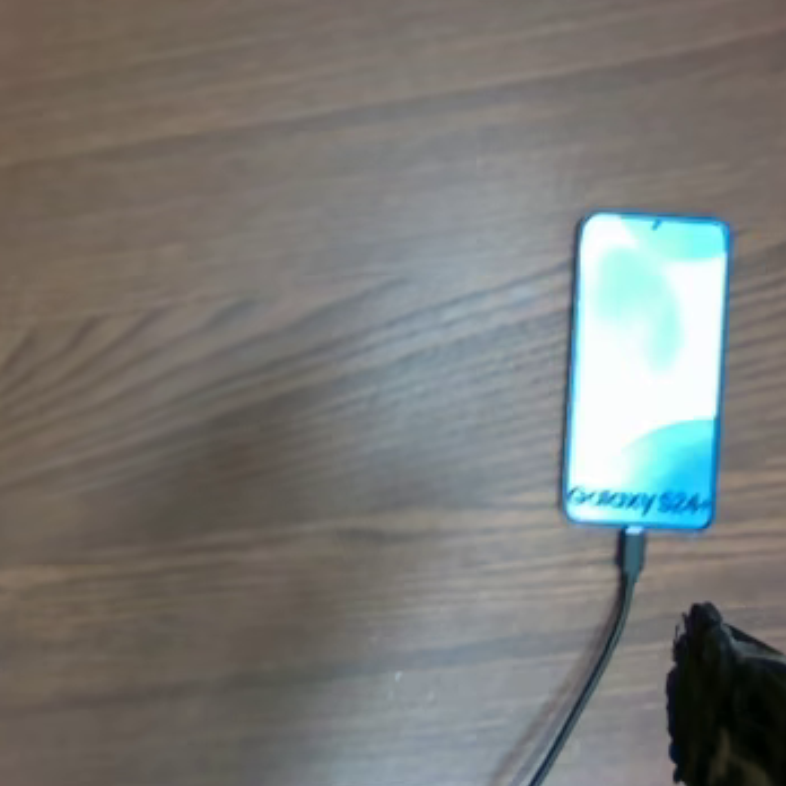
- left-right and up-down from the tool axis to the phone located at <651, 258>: Right 0.161 m and down 0.029 m
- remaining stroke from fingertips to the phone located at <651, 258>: 0.294 m
